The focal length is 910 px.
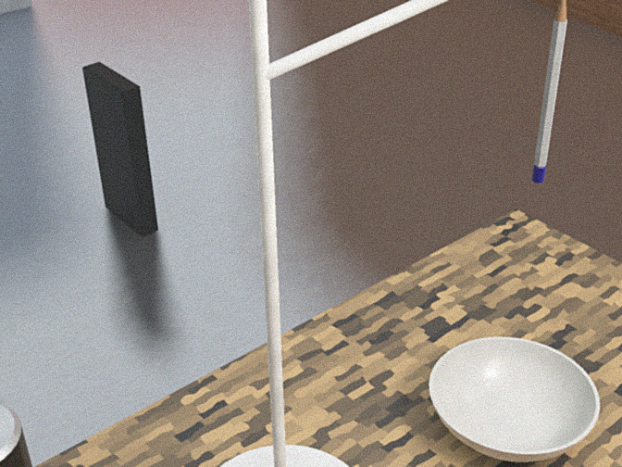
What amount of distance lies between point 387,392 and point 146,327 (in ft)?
4.152

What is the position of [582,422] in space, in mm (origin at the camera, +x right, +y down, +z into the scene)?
(232, 161, 780)

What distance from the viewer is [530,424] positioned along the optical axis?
0.805m

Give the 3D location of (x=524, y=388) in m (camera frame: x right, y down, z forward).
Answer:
(0.196, 0.142, 0.839)

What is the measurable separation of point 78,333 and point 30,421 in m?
0.272

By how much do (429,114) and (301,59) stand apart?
7.979ft

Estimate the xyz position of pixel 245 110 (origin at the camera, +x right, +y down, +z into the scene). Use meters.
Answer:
(-0.211, -0.396, 2.935)

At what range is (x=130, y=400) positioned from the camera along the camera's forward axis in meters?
1.840

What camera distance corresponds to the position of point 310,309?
6.823 feet

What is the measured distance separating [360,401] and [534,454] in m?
0.173

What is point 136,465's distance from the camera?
0.777m

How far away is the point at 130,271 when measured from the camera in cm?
220.9

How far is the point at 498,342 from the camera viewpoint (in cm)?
84.7

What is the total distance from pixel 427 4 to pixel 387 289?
51.8 cm

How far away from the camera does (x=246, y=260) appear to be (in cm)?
224.1

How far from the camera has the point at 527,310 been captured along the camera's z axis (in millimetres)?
944

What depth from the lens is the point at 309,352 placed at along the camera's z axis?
895 millimetres
